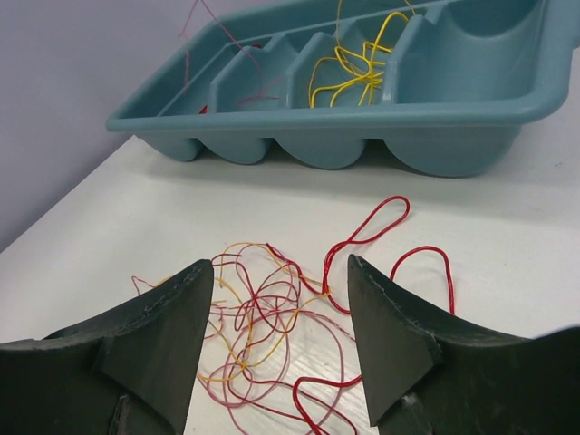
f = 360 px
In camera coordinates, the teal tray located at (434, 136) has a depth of 26.9 centimetres.
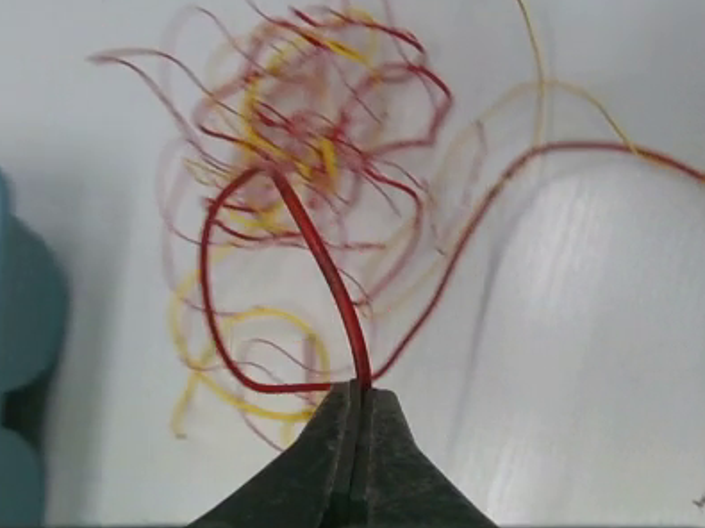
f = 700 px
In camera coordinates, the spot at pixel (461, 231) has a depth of 38.1 centimetres.
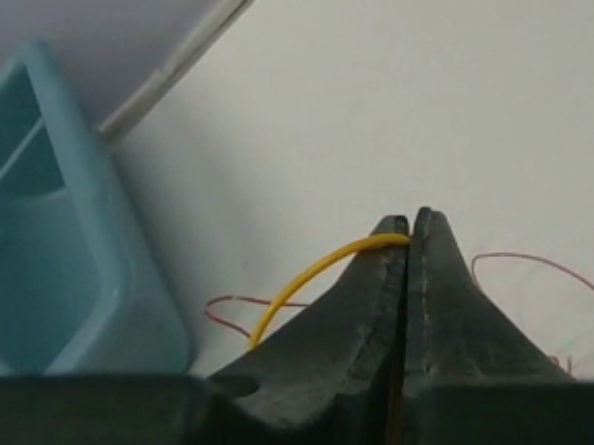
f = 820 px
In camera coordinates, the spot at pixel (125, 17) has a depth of 63.2 centimetres.
